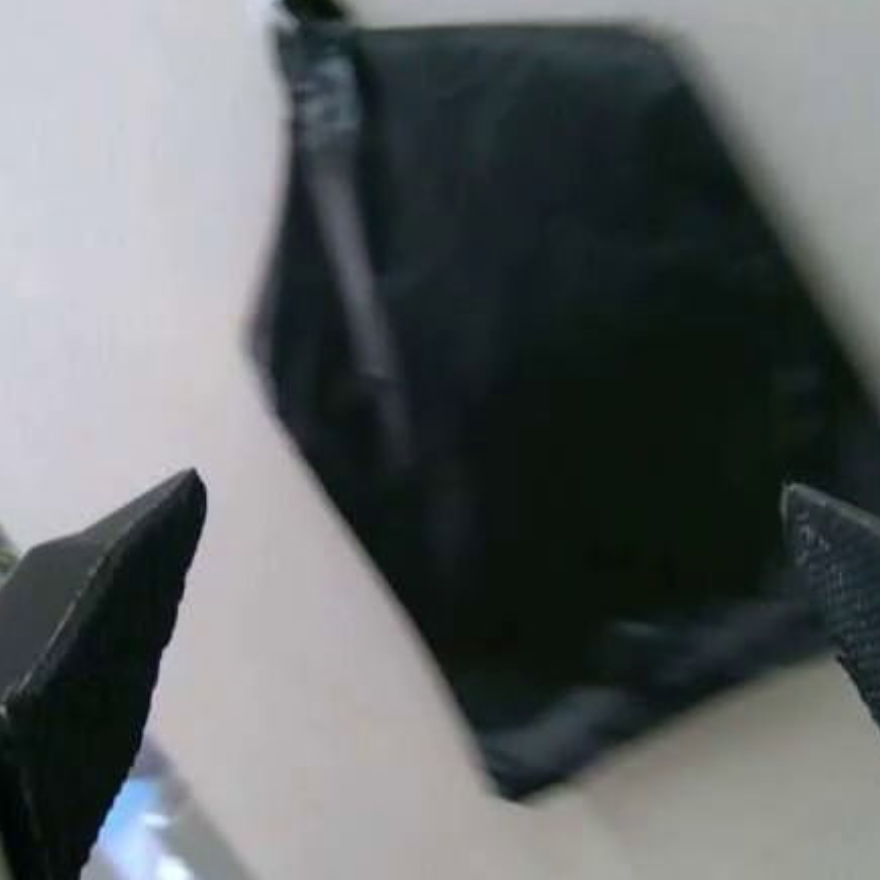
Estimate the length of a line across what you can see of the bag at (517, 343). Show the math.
Physical size ≈ 29.3 cm
Endpoints: (310, 463), (755, 207)
Apparent size = √((755 − 310)² + (463 − 207)²) = 513 px
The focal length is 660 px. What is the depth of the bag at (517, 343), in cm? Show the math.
Depth = focal length × physical size / apparent size = 660 × 29.3 / 513 = 37.7 cm
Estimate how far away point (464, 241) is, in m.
0.372
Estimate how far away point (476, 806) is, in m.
0.594
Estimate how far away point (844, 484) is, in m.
0.331
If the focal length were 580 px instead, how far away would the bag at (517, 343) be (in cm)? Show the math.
Depth = focal length × physical size / apparent size = 580 × 29.3 / 513 = 33.1 cm
